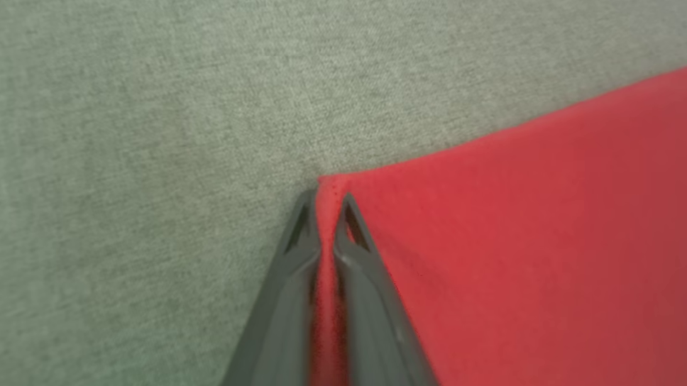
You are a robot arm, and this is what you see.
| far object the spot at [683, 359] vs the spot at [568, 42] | The spot at [568, 42]. |
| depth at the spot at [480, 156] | 11.7 centimetres. |
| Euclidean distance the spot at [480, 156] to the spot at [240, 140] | 7.7 centimetres. |
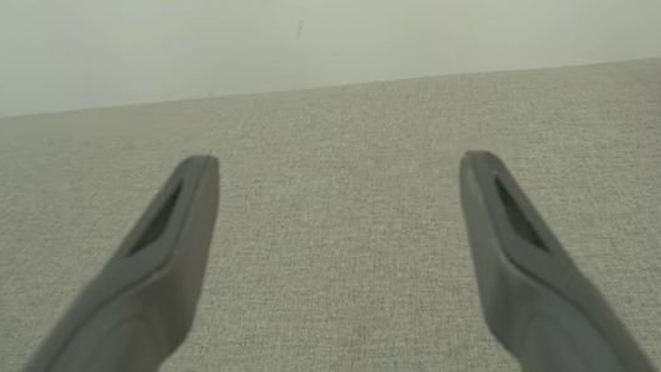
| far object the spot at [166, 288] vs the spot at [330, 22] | The spot at [330, 22]. |
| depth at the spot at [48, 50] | 72.0 centimetres. |
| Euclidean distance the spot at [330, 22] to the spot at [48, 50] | 33.9 centimetres. |
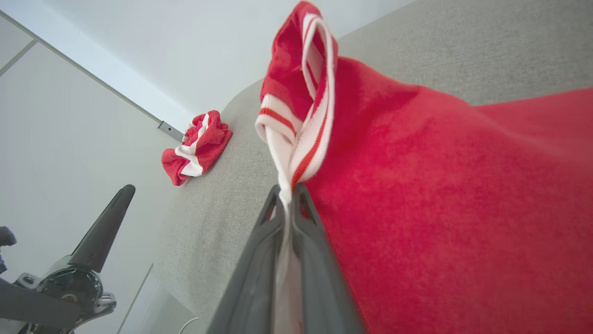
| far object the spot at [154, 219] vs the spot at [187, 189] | The spot at [154, 219]. |
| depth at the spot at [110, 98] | 97.3 centimetres. |
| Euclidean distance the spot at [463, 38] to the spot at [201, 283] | 38.9 centimetres. |
